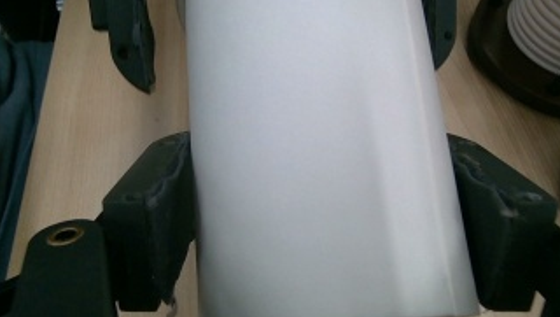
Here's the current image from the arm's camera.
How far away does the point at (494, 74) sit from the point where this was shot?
Roughly 20.4 centimetres.
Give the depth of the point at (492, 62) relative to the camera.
Roughly 20.3 centimetres.
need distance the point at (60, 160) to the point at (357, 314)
Roughly 21.1 centimetres.
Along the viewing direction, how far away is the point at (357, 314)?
Roughly 6.3 centimetres.
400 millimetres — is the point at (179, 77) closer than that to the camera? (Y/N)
Y.
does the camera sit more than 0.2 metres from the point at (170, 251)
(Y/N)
N.
